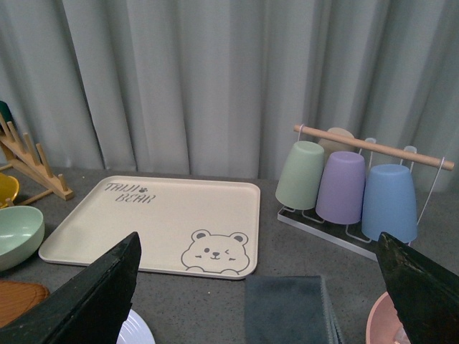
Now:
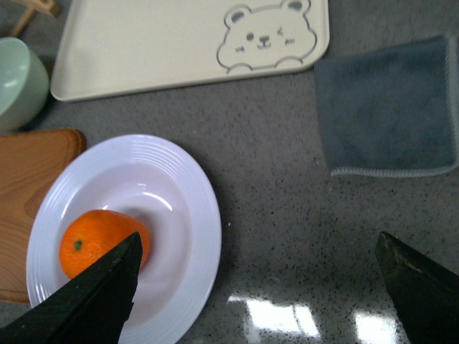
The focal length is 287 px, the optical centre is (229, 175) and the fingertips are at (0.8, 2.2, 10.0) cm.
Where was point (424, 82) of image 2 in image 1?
[311, 301]
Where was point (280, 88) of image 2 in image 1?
[221, 288]
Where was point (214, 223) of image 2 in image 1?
out of view
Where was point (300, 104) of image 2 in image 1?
[234, 302]
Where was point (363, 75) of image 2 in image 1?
[275, 290]
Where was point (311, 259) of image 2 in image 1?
out of view
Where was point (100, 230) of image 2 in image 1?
out of view
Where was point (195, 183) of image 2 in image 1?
out of view
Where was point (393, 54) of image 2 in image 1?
[293, 281]
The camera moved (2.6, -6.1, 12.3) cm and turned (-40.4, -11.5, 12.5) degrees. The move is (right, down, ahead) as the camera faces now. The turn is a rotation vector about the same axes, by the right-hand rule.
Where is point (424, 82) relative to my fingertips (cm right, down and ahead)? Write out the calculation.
Same point in image 1: (311, 301)
Lens distortion: small
Corrected for the turn = (311, 301) rotated by (40.4, 11.5, -12.5) degrees = (381, 62)
Disparity in x = 381 - 424 = -43 px
Pixels from centre = 381 - 229 = 152 px
Depth = (focal length · move right - pixels from centre · move ahead) / disparity = (287 · 2.6 - 152 · 12.3) / (-43) = (746.2 - 1869.6) / (-43) = -1123.4 / (-43) = 26.1 cm
Right of the camera ≈ 18.0 cm
Down from the camera ≈ -8.6 cm
From the fingertips = (right, down, depth) - fingertips = (18.0, -8.6, 26.1) - (0.8, 2.2, 10.0) = (17.2, -10.8, 16.1) cm
If I closed now, would that point be between the fingertips? no
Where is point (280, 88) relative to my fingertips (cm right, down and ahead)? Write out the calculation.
Same point in image 1: (221, 288)
Lens distortion: small, but there's too little parallax to triangulate reliably
Depth ≈ 30.2 cm
Right of the camera ≈ 5.3 cm
Down from the camera ≈ -9.3 cm
From the fingertips = (right, down, depth) - fingertips = (5.3, -9.3, 30.2) - (0.8, 2.2, 10.0) = (4.5, -11.5, 20.2) cm
If I closed now, would that point be between the fingertips? no
